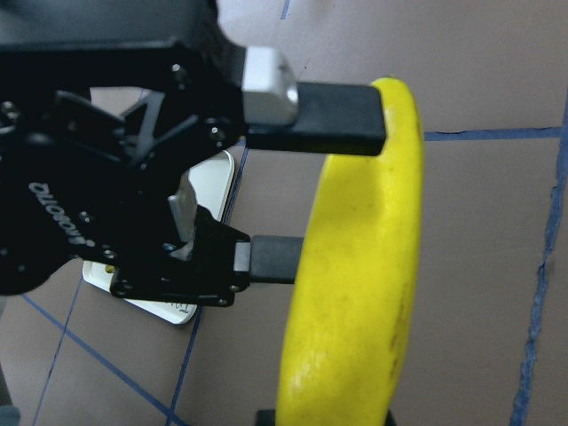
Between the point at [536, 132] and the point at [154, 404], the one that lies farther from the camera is the point at [154, 404].
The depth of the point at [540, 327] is 31.5 cm.
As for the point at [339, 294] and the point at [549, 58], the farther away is the point at [549, 58].
